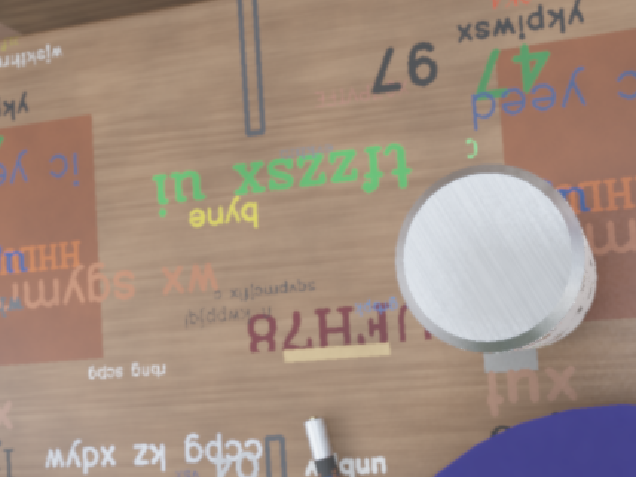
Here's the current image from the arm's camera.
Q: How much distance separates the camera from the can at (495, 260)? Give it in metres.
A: approximately 0.317 m
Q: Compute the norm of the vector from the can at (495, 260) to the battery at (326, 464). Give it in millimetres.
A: approximately 172 mm
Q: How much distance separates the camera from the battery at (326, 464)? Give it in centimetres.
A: approximately 44.4 cm
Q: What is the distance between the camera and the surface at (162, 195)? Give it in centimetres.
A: approximately 49.8 cm
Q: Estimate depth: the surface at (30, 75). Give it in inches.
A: approximately 20.9 in
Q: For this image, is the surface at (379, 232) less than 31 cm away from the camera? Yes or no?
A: no
